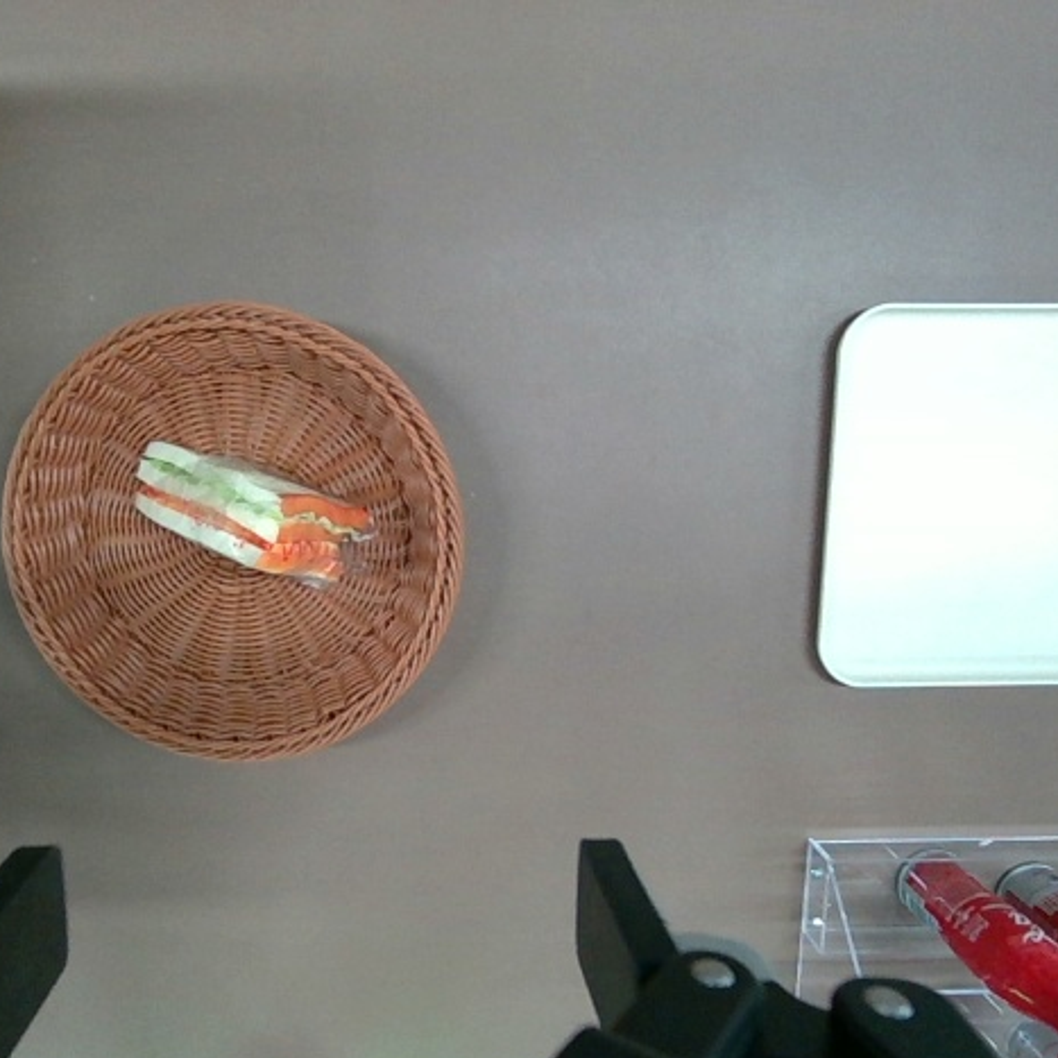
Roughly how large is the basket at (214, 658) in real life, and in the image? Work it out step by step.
Actual span ≈ 28.9 cm
Edge pixels: (3, 531), (461, 531)
Span in the image = 461 - 3 = 458 px
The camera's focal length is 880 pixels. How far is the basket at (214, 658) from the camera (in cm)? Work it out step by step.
Depth = focal length · actual span / span in the image = 880 · 28.9 / 458 = 55.5 cm
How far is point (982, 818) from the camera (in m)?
0.647
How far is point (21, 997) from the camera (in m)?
0.127
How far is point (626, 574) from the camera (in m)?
0.615
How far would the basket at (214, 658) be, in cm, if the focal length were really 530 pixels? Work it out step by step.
Depth = focal length · actual span / span in the image = 530 · 28.9 / 458 = 33.4 cm
